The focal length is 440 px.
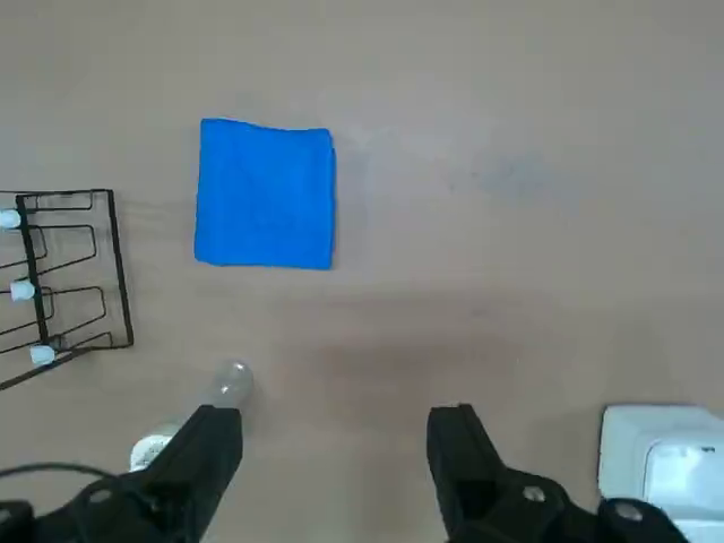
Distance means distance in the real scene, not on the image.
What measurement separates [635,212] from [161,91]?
65.9 centimetres

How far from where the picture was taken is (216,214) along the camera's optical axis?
0.590 metres

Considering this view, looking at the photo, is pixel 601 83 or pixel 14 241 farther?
pixel 14 241

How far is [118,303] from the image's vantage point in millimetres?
628

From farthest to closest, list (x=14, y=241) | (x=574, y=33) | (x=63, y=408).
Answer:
(x=63, y=408) > (x=14, y=241) > (x=574, y=33)

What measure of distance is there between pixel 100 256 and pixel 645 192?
76.0cm

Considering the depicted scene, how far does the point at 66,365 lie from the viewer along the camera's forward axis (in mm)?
645

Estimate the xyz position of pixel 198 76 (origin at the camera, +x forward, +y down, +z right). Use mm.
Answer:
(577, -266, -222)

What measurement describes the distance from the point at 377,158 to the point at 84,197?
1.350 ft

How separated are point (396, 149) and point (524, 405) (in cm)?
40.7

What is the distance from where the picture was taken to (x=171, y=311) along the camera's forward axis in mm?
627

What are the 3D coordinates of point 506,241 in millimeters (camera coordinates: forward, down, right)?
(600, -48, 193)

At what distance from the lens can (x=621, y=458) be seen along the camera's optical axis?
1.897ft

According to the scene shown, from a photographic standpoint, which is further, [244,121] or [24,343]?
[24,343]

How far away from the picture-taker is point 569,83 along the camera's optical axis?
0.567m

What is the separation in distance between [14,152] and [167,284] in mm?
274

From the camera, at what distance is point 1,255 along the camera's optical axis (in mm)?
618

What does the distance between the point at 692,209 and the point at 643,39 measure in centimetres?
23.3

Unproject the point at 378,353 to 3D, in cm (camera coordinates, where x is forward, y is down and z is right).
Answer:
(62.8, 11.1, 1.8)

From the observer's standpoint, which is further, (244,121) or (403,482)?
(403,482)

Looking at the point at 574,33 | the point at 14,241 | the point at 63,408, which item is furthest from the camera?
the point at 63,408

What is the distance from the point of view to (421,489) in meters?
0.657

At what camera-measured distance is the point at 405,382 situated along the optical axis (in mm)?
633
